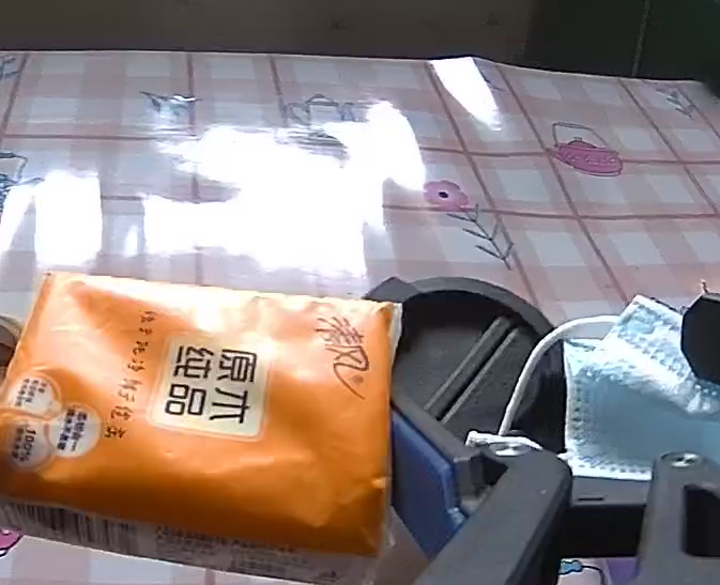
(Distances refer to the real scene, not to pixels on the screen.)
the spot at pixel <486, 202> distance from the spot at pixel <590, 571> ... 26.0 cm
the spot at pixel <353, 281> vs the spot at pixel <590, 571> closest ... the spot at pixel <590, 571>
farther from viewpoint the spot at pixel <236, 306> vs the spot at pixel <429, 140> ... the spot at pixel <429, 140>
farthest of the spot at pixel <393, 42> and the spot at pixel <486, 202> ... the spot at pixel <393, 42>
the spot at pixel <617, 293> observed depth ... 47.6 cm
estimated 3D distance, the spot at pixel <353, 281> to the spot at pixel <429, 140> ... 16.2 cm
